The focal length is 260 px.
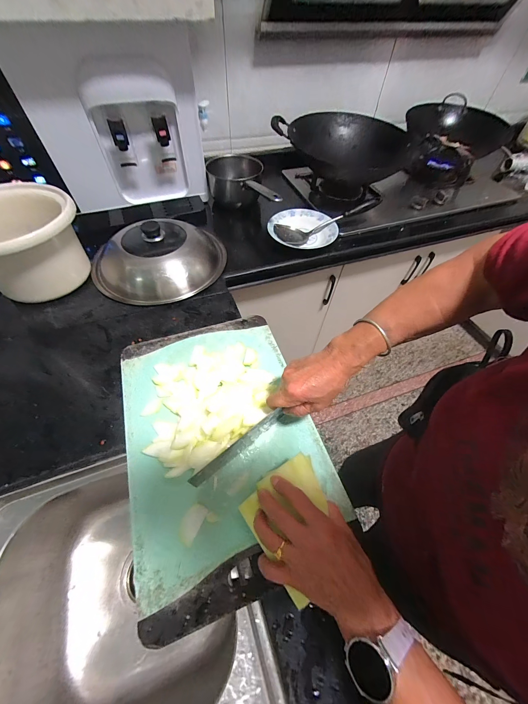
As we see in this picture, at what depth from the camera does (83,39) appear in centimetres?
47.0

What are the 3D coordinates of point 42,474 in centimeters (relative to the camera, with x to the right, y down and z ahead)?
(-33.9, 18.6, 39.1)

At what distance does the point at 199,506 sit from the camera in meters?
0.362

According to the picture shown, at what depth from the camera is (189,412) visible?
42.8cm

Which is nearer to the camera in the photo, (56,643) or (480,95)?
(56,643)

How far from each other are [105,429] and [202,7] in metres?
0.789

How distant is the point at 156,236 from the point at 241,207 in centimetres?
32.5

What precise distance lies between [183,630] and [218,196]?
91.5 cm

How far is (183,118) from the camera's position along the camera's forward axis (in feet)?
2.202

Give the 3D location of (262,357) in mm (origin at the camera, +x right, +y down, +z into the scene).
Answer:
(-2, 10, 507)

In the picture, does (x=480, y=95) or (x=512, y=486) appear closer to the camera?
(x=512, y=486)

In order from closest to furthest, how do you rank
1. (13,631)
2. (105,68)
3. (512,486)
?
1. (512,486)
2. (13,631)
3. (105,68)

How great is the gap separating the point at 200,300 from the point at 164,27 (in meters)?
0.516

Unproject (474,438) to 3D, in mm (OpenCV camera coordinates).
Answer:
(202, 83, 246)

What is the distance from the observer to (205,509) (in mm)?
361

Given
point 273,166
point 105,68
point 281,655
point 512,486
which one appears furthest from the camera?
point 273,166

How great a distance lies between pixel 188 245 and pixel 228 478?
1.719ft

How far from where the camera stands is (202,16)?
0.490 m

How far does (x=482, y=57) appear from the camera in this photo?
918 mm

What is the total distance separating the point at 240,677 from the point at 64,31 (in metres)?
1.030

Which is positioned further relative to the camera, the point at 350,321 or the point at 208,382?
the point at 350,321

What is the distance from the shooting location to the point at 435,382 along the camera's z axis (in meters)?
0.434

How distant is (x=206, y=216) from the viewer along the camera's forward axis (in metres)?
0.784
